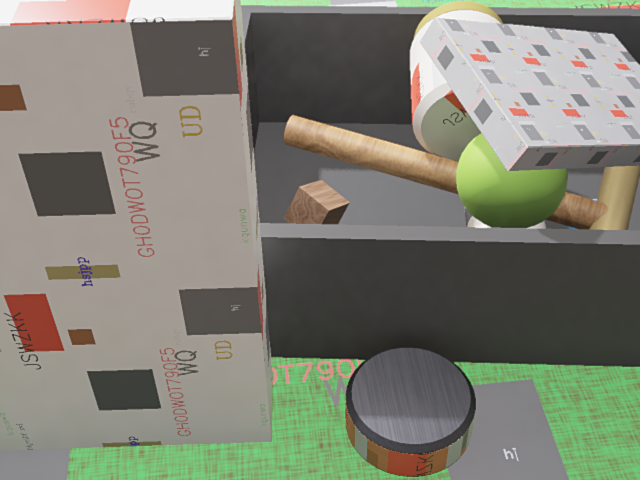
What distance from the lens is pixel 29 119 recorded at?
0.404 meters

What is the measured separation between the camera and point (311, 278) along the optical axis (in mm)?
582

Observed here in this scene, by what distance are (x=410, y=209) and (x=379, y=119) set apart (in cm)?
12.7

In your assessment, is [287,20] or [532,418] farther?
[287,20]

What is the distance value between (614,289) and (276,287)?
0.222 metres

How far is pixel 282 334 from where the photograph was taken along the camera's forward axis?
62.2 cm

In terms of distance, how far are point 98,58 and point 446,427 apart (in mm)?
313

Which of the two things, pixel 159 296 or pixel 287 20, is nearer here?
pixel 159 296

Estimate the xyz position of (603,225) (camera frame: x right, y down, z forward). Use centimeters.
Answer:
(20.8, -1.1, 64.4)

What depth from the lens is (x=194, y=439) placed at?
58.2 centimetres

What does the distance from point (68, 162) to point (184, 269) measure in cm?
8.8

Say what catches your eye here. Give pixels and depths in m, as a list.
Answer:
- box [542, 92]: 0.594 m

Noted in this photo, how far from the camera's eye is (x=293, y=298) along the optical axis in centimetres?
59.6

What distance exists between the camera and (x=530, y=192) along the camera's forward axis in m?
0.590

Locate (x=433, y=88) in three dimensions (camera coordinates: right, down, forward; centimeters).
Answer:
(8.3, -11.1, 64.6)

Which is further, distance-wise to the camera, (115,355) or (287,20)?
(287,20)

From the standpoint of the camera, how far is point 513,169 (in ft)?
1.825

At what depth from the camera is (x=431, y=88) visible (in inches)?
25.51
